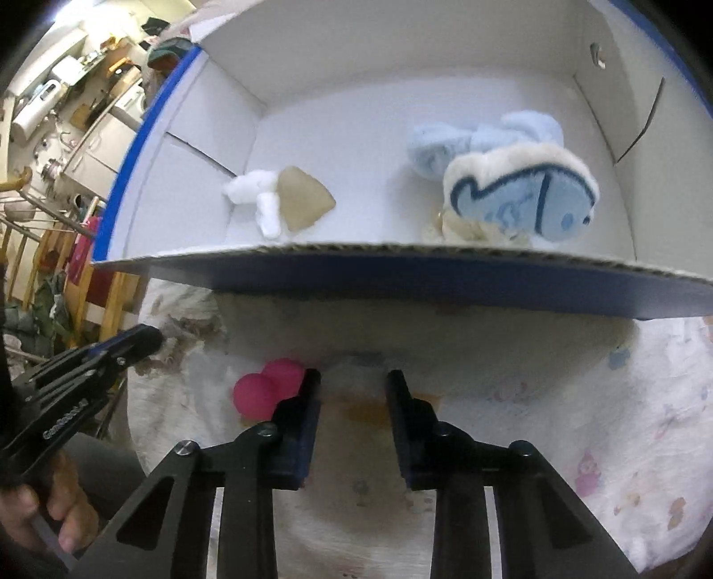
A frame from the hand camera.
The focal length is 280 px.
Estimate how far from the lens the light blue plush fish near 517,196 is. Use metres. Close to 0.076 m.
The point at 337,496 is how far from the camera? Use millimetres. Its depth is about 136 mm.
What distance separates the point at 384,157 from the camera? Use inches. Depth: 6.7 in.
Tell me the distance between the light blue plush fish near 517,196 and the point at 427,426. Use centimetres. Estimated: 8.4 cm.
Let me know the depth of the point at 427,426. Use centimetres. Approximately 8.3 cm.
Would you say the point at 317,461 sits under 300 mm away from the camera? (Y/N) Y
